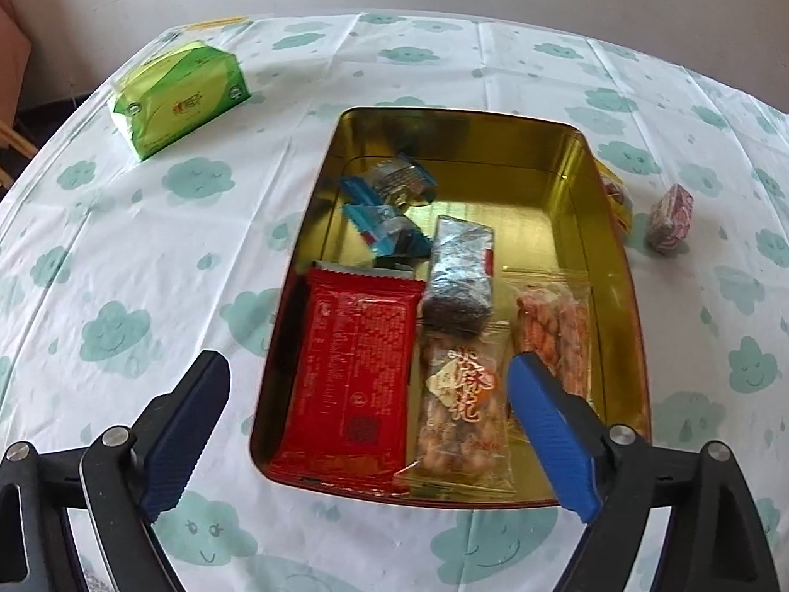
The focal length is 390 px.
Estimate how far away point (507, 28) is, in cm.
45.9
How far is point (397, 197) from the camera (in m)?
0.26
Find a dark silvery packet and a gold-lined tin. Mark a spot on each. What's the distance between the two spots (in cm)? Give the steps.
Dark silvery packet: pixel (459, 276), depth ≈ 19.9 cm
Gold-lined tin: pixel (616, 263), depth ≈ 18.4 cm
Offset in the image plane ≈ 9.0 cm
Depth offset = 19.9 − 18.4 = 1.5 cm
Straight-line distance = √(offset in the image plane² + depth offset²) = √(9.0² + 1.5²) = 9.1 cm
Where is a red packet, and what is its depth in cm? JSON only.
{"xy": [352, 377], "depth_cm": 17.2}
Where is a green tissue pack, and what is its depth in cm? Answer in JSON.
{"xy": [182, 99], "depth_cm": 32.4}
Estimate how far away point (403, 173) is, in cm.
26.4
